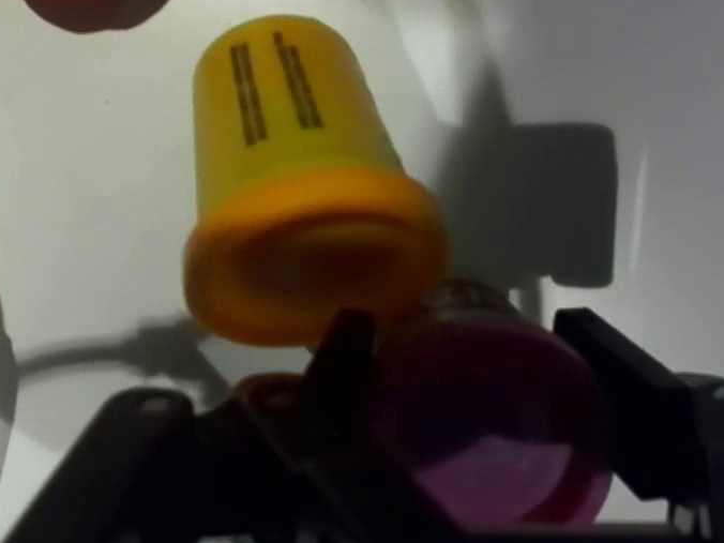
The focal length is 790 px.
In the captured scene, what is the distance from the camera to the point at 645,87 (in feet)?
0.64

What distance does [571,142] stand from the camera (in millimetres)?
198

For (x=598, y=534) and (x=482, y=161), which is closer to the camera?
(x=598, y=534)

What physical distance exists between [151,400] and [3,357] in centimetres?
11.2

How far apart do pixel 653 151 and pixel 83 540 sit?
0.535ft

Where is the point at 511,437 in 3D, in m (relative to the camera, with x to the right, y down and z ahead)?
(0.026, 0.029, 0.139)

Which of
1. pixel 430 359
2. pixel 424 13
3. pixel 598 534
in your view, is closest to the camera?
pixel 598 534

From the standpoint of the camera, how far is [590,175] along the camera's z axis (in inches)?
7.90

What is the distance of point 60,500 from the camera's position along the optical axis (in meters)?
0.10

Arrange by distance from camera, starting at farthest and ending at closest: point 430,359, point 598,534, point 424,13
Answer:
point 424,13
point 430,359
point 598,534

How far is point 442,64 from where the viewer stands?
7.57 inches

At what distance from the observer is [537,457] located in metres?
0.14

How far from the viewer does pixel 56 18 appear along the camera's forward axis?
0.19 metres

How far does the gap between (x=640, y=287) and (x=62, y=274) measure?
0.496 feet

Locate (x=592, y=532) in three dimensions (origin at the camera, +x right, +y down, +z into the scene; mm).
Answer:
(28, 32, 100)

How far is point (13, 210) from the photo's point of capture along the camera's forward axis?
0.20 metres

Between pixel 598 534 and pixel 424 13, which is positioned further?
pixel 424 13

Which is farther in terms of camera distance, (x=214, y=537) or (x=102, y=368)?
(x=102, y=368)

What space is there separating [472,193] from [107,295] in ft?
0.33

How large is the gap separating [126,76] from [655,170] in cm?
13.4

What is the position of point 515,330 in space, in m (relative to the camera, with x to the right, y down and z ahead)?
(0.026, 0.010, 0.138)

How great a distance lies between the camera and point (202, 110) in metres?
0.17
